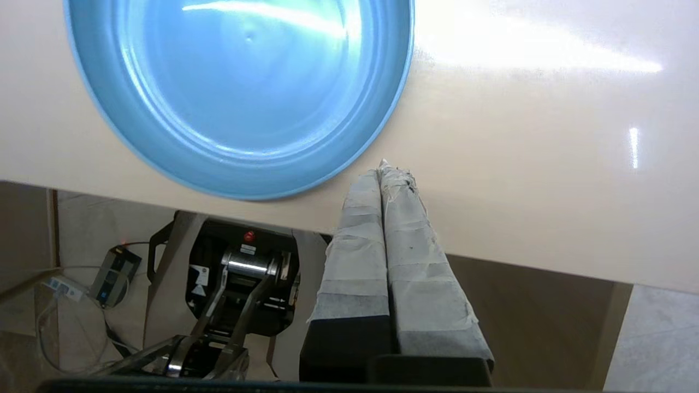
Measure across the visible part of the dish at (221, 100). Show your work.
Physical size ≈ 18.2 cm
Edge pixels: (93, 100), (397, 100)
Size in the image = 397 - 93 = 304 px
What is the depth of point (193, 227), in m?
0.985
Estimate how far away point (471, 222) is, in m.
0.253
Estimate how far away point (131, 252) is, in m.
1.266
